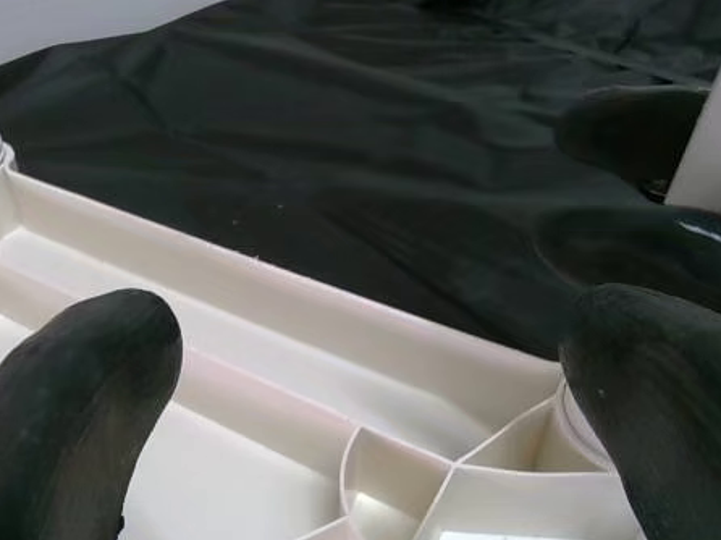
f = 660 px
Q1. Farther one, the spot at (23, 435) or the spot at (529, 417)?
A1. The spot at (529, 417)

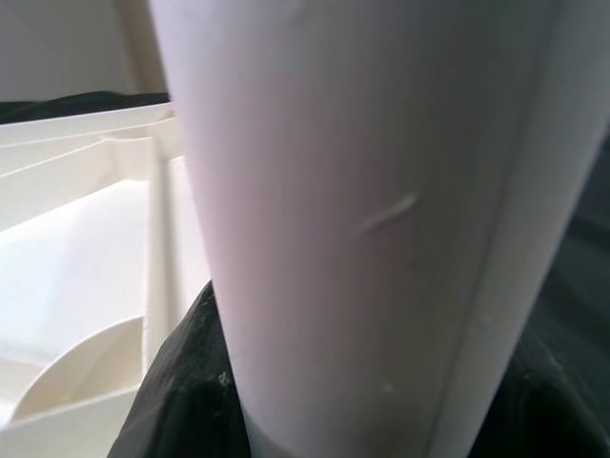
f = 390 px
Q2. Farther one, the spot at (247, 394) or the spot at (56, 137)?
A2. The spot at (56, 137)

